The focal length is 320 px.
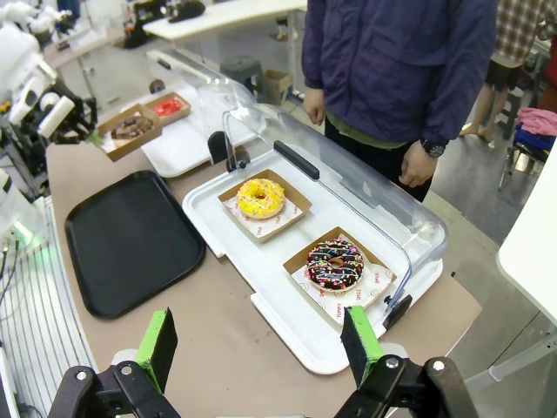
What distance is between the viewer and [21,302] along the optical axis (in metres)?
0.650

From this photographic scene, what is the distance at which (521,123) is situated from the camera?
4.616 ft

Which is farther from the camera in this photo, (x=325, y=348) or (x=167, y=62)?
(x=167, y=62)

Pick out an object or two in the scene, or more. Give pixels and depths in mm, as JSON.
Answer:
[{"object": "grey floor", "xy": [475, 186], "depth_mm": 1745}]

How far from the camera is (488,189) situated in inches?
67.64

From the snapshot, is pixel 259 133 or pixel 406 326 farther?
pixel 259 133

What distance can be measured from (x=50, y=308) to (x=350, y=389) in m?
0.739

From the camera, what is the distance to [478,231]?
1.517 meters

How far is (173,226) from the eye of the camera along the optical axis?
617mm

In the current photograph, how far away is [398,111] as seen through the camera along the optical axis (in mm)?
624

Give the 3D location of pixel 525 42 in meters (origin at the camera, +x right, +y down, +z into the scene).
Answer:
(1.452, -1.021, 1.230)

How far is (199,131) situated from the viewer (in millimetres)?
827

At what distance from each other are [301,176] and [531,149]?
1656 mm

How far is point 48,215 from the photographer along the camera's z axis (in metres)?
0.856

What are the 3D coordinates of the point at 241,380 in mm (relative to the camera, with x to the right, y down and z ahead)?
(-55, 244, 418)

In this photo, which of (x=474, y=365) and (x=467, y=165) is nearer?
(x=474, y=365)

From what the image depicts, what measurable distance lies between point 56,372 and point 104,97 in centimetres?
281.5

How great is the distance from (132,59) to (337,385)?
10.510 feet
